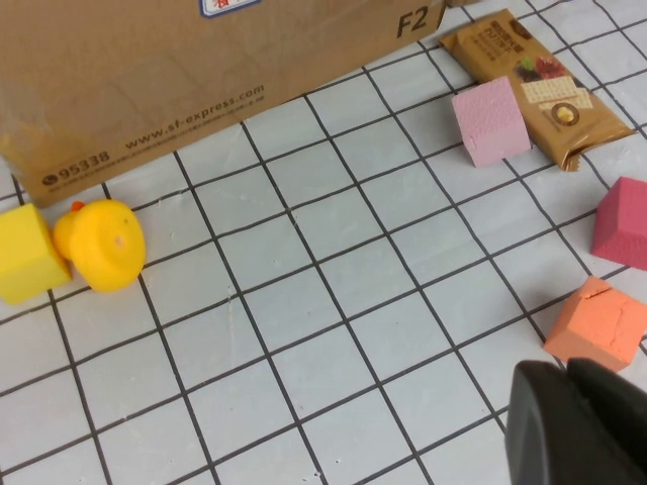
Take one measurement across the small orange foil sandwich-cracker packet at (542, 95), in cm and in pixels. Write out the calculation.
True span ≈ 12.5 cm
Opposite edges: (471, 24), (594, 147)
Span in pixels = √((594 - 471)² + (147 - 24)²) = 174 px
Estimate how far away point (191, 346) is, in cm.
33.8
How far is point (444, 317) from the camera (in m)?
0.35
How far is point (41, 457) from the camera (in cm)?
30.9
